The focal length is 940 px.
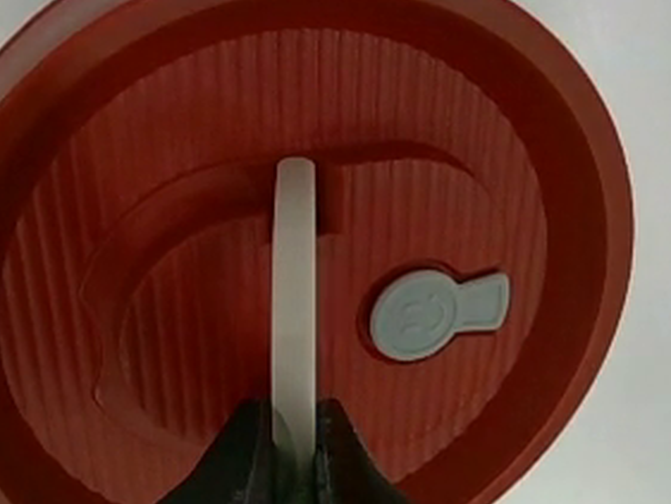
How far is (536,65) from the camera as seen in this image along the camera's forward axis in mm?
135

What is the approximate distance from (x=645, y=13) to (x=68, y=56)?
19.7 cm

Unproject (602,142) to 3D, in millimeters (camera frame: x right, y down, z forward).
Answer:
(40, -16, 145)

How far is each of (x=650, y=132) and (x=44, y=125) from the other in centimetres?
20.3

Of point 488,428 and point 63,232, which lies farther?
point 488,428

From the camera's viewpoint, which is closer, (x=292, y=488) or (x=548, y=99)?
(x=292, y=488)

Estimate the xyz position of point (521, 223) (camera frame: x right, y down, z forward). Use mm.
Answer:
(29, -4, 150)

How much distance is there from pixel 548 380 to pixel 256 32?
0.260 feet

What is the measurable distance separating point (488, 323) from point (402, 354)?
1.5 cm

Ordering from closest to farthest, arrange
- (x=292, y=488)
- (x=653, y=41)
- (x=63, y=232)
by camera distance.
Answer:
(x=292, y=488), (x=63, y=232), (x=653, y=41)

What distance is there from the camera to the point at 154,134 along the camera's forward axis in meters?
0.127

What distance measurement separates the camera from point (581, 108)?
0.141 meters

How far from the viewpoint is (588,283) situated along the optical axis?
15.6cm

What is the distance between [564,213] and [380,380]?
0.130 ft

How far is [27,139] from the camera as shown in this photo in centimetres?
12.0

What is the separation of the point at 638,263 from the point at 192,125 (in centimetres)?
19.5

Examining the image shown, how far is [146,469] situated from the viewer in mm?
149

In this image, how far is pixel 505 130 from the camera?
5.62 inches

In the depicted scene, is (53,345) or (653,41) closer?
(53,345)

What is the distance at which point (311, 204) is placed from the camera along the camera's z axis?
130 millimetres

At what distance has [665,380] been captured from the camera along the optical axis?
30.0cm

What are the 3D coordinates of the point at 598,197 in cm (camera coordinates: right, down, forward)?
(4.1, -0.8, 14.9)

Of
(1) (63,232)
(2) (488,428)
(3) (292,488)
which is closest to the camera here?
(3) (292,488)
